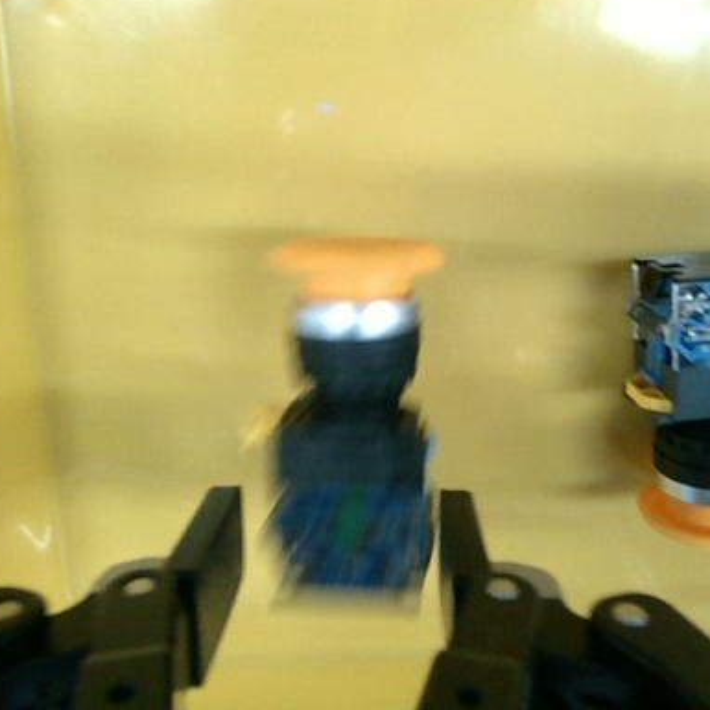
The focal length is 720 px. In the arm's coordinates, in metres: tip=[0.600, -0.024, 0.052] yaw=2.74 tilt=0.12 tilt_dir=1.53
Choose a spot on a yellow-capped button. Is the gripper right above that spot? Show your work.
Yellow-capped button: at (349, 436)
Going straight down, the gripper lands at: (343, 530)
Gap right in the image ≈ 0.002 m
Gap up in the image ≈ 0.021 m
Image right, in the arm's axes = (cos(yaw), sin(yaw)) = (cos(2.74), sin(2.74)) = (-0.920, 0.391)
Image up, in the arm's axes = (-sin(yaw), cos(yaw)) = (-0.391, -0.920)
Move = gap right · image right + gap up · image up = 0.002 · (-0.920, 0.391) + 0.021 · (-0.391, -0.920) = (-0.010, -0.019) m
Goal = tip + move = (0.600, -0.024) + (-0.010, -0.019) = (0.590, -0.043) m
Length of the move = √((-0.010)² + (-0.019)²) = 0.021 m
Lined up (within 0.02 m)? 0.021 ≥ 0.02, so no
